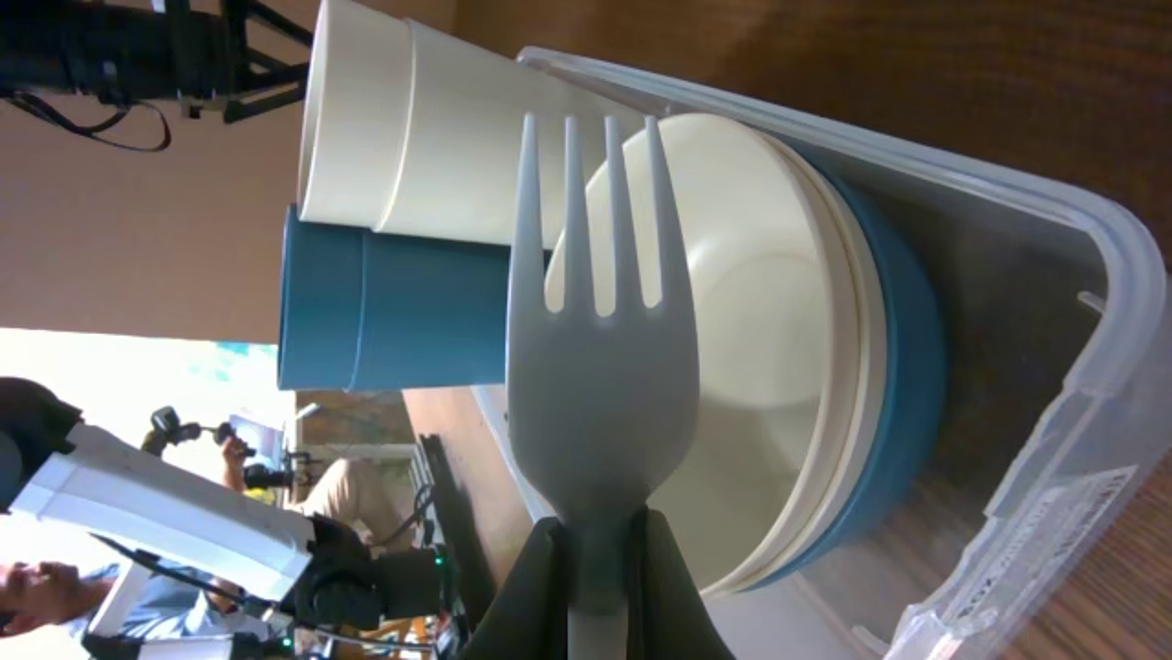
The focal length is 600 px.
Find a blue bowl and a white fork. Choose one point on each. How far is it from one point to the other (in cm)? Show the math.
Blue bowl: pixel (918, 351), depth: about 17.2 cm
White fork: pixel (599, 373), depth: about 9.0 cm
Gap in the image plane: about 9.6 cm
Depth gap = 17.2 - 9.0 = 8.2 cm
Straight-line distance = sqrt(gap in the image plane^2 + depth gap^2) = sqrt(9.6^2 + 8.2^2) = 12.6 cm
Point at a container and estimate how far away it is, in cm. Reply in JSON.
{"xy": [1039, 255], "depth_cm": 18.9}
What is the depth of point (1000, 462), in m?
0.193
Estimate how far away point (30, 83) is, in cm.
36.6
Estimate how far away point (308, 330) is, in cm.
25.2
